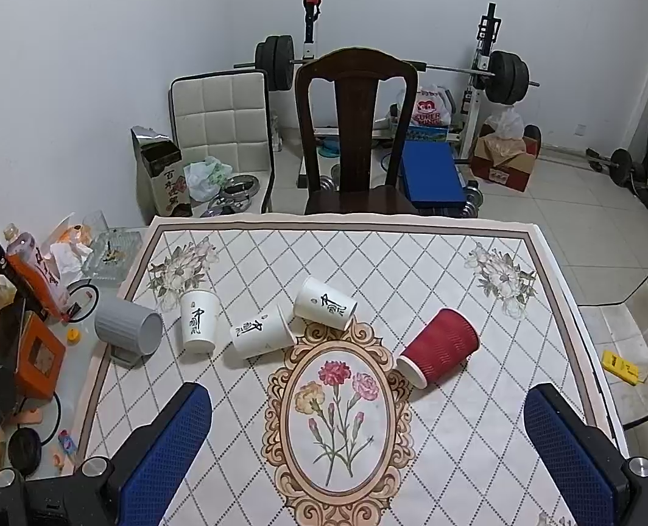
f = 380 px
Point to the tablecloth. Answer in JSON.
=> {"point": [468, 474]}
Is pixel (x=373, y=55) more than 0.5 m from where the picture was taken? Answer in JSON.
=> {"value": true}
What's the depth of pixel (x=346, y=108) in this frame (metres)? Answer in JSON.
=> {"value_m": 1.231}
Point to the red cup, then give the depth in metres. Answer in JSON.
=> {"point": [439, 349], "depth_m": 0.506}
